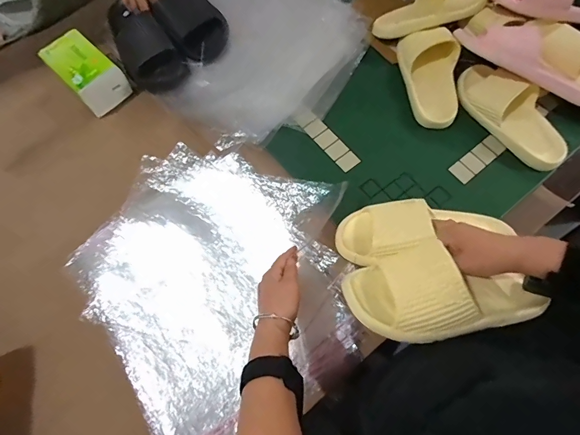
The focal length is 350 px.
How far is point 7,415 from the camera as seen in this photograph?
0.566 m

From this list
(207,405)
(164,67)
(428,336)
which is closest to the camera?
(428,336)

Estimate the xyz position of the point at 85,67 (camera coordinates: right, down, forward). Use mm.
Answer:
(-372, -273, 640)

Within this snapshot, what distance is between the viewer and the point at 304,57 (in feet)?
2.272

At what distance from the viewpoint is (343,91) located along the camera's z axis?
0.685 metres

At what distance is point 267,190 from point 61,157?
1.550ft

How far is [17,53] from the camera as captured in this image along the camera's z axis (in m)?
0.764

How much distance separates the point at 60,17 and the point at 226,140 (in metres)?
0.508

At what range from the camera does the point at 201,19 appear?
0.699 metres

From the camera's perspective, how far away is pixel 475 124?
0.667 metres

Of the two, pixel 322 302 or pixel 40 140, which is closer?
pixel 322 302

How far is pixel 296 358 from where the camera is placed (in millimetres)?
529

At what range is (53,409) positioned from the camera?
55.8 centimetres

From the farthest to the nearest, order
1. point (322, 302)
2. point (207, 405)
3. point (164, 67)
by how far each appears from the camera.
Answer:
point (164, 67) → point (322, 302) → point (207, 405)

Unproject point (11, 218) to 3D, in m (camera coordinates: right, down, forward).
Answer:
(-0.518, 0.002, 0.653)

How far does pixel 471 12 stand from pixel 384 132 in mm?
314

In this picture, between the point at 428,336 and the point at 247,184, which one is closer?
the point at 428,336

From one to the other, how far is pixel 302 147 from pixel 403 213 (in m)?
0.250

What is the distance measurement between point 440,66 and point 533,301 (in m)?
0.468

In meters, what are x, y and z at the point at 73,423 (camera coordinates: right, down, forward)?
(-0.349, 0.332, 0.567)

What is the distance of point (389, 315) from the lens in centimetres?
39.6

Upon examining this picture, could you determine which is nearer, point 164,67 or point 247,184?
point 247,184

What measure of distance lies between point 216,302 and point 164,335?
3.56 inches
